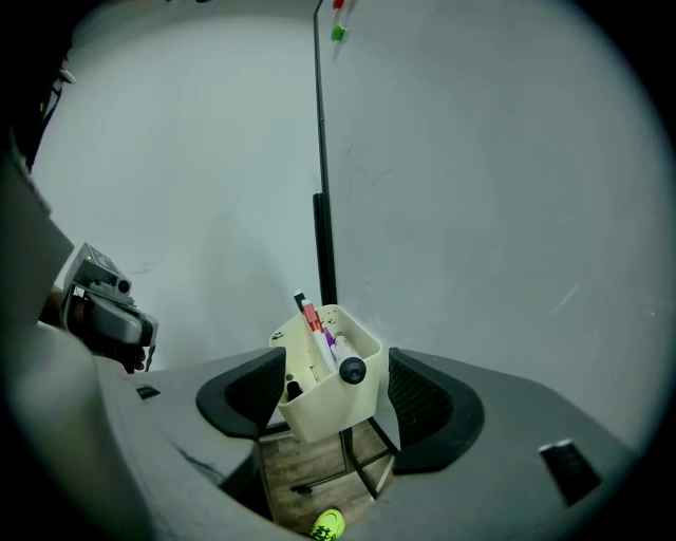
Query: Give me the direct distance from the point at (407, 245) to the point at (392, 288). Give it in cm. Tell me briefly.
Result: About 4.3 cm apart.
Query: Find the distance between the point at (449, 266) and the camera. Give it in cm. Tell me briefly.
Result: 8.6 cm or so.
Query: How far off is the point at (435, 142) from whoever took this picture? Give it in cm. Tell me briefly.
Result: 7.5 cm from the camera.
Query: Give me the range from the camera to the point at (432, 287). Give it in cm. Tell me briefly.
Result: Roughly 9.9 cm from the viewpoint.
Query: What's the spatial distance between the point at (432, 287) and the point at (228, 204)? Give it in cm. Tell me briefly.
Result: ~58.3 cm
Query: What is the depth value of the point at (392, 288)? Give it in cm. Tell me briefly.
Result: Around 13.9 cm.
